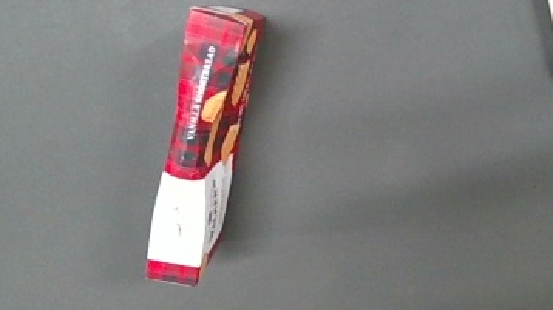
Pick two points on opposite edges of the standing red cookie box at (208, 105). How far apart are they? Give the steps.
True size ≈ 19.8 cm
Endpoints: (176, 281), (226, 9)
Apparent size = √((226 - 176)² + (281 - 9)²) = 277 px
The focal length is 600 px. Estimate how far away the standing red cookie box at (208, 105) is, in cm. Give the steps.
Depth = focal length · true size / apparent size = 600 · 19.8 / 277 = 42.9 cm
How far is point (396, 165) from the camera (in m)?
0.522
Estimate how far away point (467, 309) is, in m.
0.563
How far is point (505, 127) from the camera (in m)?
0.512
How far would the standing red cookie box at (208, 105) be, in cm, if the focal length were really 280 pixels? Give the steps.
Depth = focal length · true size / apparent size = 280 · 19.8 / 277 = 20.0 cm
